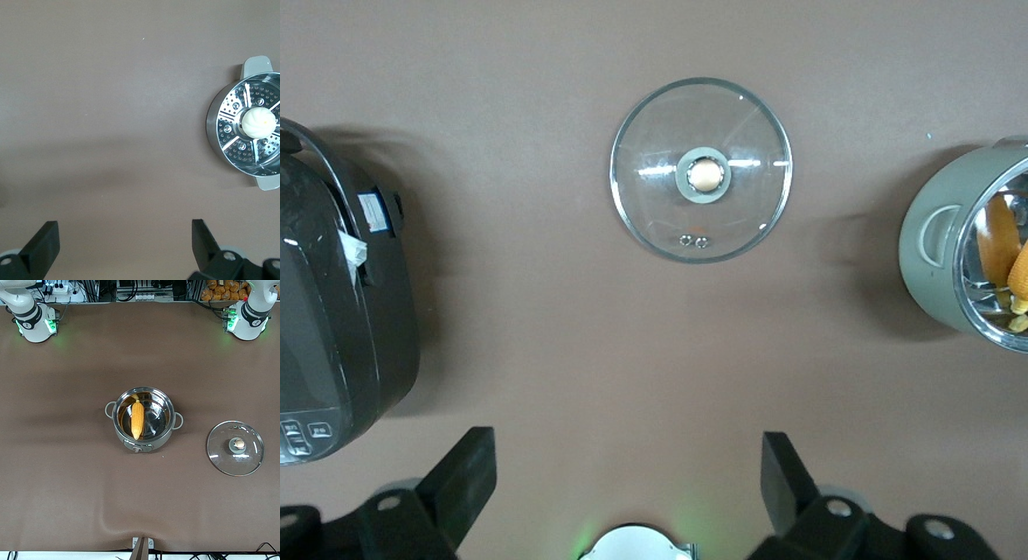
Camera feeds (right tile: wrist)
Measure the width of the lid located at (747, 204) from the image.
[1] 20.0 inches [2] 9.5 inches
[2]
Which is closer to the camera if you compare the pot located at (935, 251) and the lid located at (747, 204)?
[1] the lid [2] the pot
[2]
please estimate depth for the corn located at (1000, 233)
[1] 7.2 inches [2] 20.8 inches [3] 12.2 inches [4] 35.3 inches
[2]
